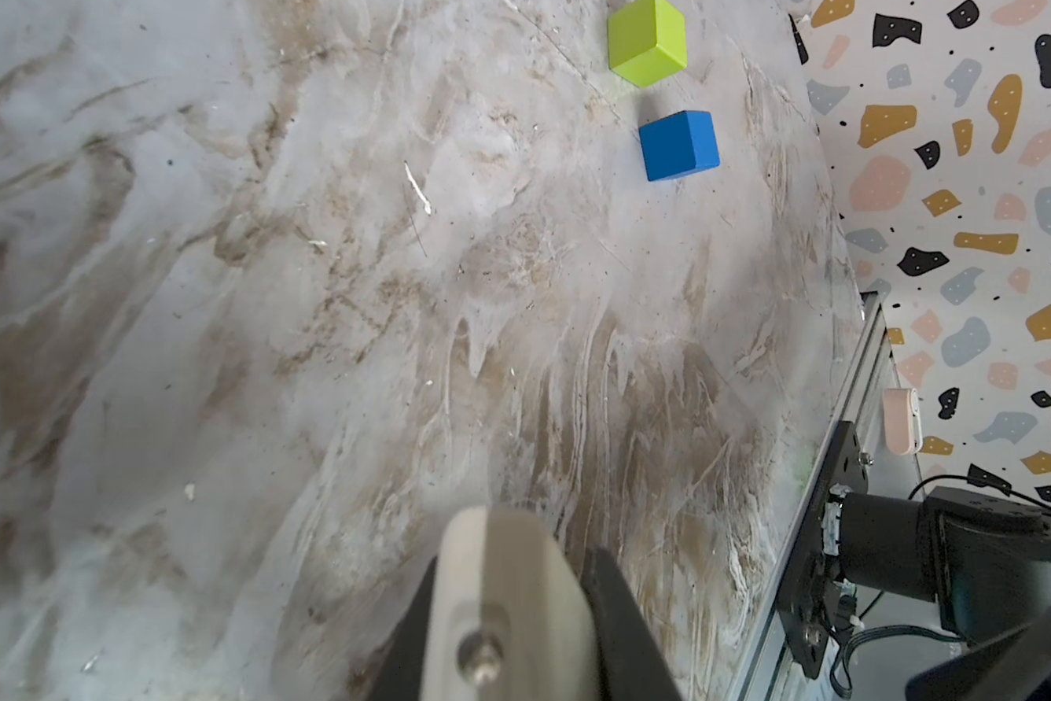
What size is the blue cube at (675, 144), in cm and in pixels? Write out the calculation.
Physical size ≈ 3.8 cm
Endpoints: (643, 152), (714, 136)
Size in the image = √((714 − 643)² + (152 − 136)²) = 73 px
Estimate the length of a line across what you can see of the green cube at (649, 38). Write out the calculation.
Physical size ≈ 4.0 cm
Endpoints: (608, 40), (685, 37)
Size in the image = √((685 − 608)² + (40 − 37)²) = 77 px
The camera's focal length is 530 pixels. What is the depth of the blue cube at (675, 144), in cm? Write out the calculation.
Depth = focal length × physical size / size in the image = 530 × 3.8 / 73 = 27.6 cm
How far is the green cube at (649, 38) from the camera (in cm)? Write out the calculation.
Depth = focal length × physical size / size in the image = 530 × 4.0 / 77 = 27.5 cm
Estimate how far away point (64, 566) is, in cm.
11.8
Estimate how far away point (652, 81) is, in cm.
29.7
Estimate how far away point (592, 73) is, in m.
0.28
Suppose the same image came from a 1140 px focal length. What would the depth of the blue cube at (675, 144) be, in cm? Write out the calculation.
Depth = focal length × physical size / size in the image = 1140 × 3.8 / 73 = 59.3 cm
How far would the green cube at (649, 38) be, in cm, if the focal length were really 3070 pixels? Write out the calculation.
Depth = focal length × physical size / size in the image = 3070 × 4.0 / 77 = 159.5 cm
